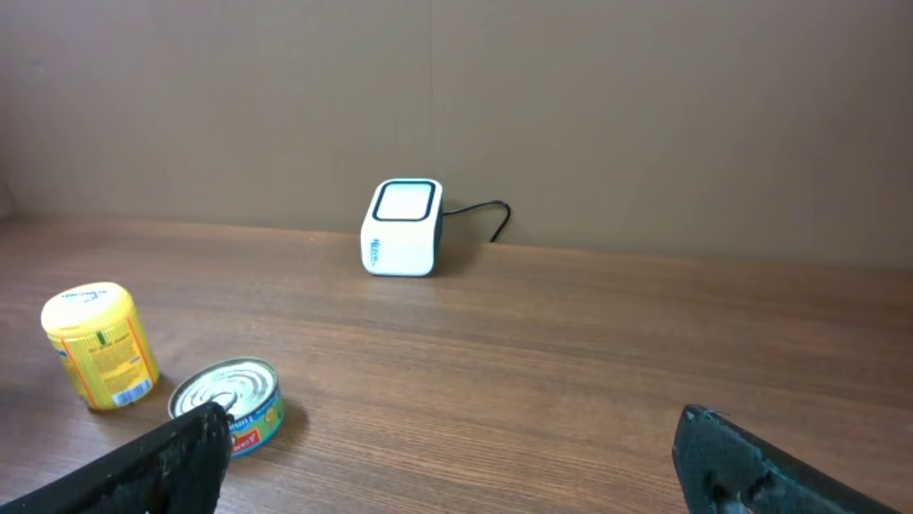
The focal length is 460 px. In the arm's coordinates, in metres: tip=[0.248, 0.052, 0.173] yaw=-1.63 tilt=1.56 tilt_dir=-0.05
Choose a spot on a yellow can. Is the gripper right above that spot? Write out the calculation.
Yellow can: at (90, 320)
Going straight down, the gripper lands: below the image
Error right in the image ~ -0.272 m
Error up in the image ~ 0.209 m
Image right, in the arm's axes = (cos(yaw), sin(yaw)) = (cos(-1.63), sin(-1.63)) = (-0.059, -0.998)
Image up, in the arm's axes = (-sin(yaw), cos(yaw)) = (0.998, -0.059)
Move = error right * image right + error up * image up = -0.272 * (-0.059, -0.998) + 0.209 * (0.998, -0.059) = (0.225, 0.259) m
Target = tip + move = (0.248, 0.052) + (0.225, 0.259) = (0.473, 0.311) m
Length of the move = sqrt(0.225**2 + 0.259**2) = 0.343 m
Lined up (within 0.02 m)? 0.343 >= 0.02, so no
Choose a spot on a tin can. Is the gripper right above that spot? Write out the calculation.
Tin can: at (236, 384)
Going straight down, the gripper lands: below the image
Error right in the image ~ -0.168 m
Error up in the image ~ 0.193 m
Image right, in the arm's axes = (cos(yaw), sin(yaw)) = (cos(-1.63), sin(-1.63)) = (-0.059, -0.998)
Image up, in the arm's axes = (-sin(yaw), cos(yaw)) = (0.998, -0.059)
Move = error right * image right + error up * image up = -0.168 * (-0.059, -0.998) + 0.193 * (0.998, -0.059) = (0.203, 0.156) m
Target = tip + move = (0.248, 0.052) + (0.203, 0.156) = (0.451, 0.208) m
Length of the move = sqrt(0.203**2 + 0.156**2) = 0.256 m
Lined up (within 0.02 m)? 0.256 >= 0.02, so no
